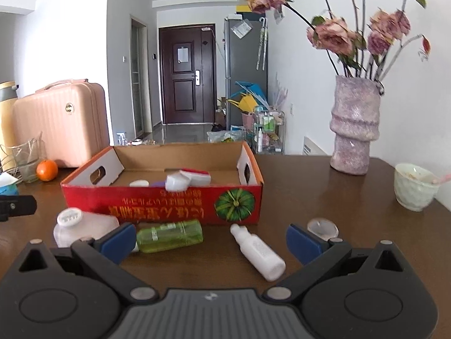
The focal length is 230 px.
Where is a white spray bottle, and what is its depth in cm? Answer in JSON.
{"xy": [258, 252], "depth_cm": 25.7}
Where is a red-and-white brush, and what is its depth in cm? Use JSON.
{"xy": [200, 178], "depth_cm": 36.9}
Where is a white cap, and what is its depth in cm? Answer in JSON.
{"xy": [70, 216], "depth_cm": 27.6}
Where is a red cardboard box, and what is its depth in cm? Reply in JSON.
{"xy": [161, 204], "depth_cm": 33.5}
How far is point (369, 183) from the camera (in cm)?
46.7
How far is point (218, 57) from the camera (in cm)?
434.6
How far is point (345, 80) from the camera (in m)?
0.451
